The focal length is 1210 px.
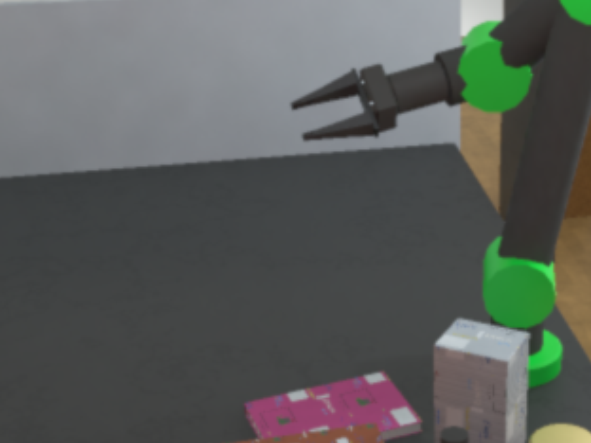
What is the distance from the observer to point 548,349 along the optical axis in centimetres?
160.7

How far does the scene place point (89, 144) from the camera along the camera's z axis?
7.786ft

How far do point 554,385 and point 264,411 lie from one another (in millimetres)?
388

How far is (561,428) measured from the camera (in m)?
1.434

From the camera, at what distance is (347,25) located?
2.326 metres

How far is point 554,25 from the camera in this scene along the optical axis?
4.698ft

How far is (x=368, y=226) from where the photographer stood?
2090 mm

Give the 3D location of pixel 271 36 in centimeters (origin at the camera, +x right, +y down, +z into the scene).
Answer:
(-4.2, -34.8, 232.1)

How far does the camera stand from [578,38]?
1.407m

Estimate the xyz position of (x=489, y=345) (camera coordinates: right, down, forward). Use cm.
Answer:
(22.1, 14.1, 136.1)

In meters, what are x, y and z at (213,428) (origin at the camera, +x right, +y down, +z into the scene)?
(-0.104, 0.264, 1.546)

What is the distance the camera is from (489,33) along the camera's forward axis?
1.533 meters

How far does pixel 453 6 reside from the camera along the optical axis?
2.329m
